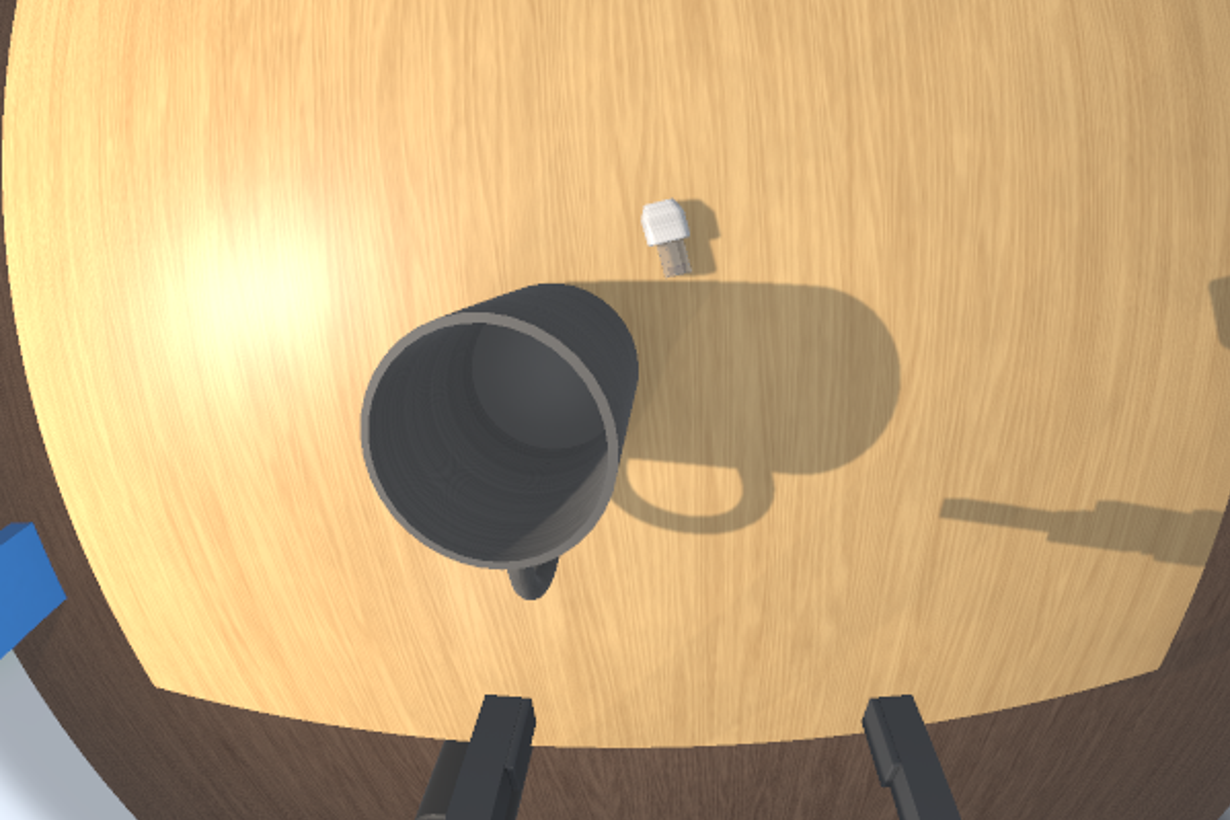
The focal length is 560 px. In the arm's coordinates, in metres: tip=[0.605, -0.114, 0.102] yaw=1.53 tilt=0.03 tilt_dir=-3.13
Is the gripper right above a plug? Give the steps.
Plug: at (668, 235)
Going straight down, the gripper lands at: (687, 470)
Gap right in the picture ~ -0.011 m
Gap up in the picture ~ 0.113 m
Picture right, in the arm's axes = (cos(yaw), sin(yaw)) = (cos(1.53), sin(1.53)) = (0.041, 0.999)
Picture up, in the arm's axes = (-sin(yaw), cos(yaw)) = (-0.999, 0.041)
Move = gap right * picture right + gap up * picture up = -0.011 * (0.041, 0.999) + 0.113 * (-0.999, 0.041) = (-0.113, -0.006) m
Goal = tip + move = (0.605, -0.114) + (-0.113, -0.006) = (0.492, -0.120) m
Length of the move = sqrt((-0.113)**2 + (-0.006)**2) = 0.113 m
Lined up (within 0.02 m)? 0.113 >= 0.02, so no
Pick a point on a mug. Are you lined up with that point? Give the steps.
Mug: at (504, 428)
Going straight down, the gripper lands at: (687, 470)
Gap right in the picture ~ -0.090 m
Gap up in the picture ~ 0.023 m
Picture right, in the arm's axes = (cos(yaw), sin(yaw)) = (cos(1.53), sin(1.53)) = (0.041, 0.999)
Picture up, in the arm's axes = (-sin(yaw), cos(yaw)) = (-0.999, 0.041)
Move = gap right * picture right + gap up * picture up = -0.090 * (0.041, 0.999) + 0.023 * (-0.999, 0.041) = (-0.027, -0.089) m
Goal = tip + move = (0.605, -0.114) + (-0.027, -0.089) = (0.578, -0.203) m
Length of the move = sqrt((-0.027)**2 + (-0.089)**2) = 0.093 m
Lined up (within 0.02 m)? 0.093 >= 0.02, so no
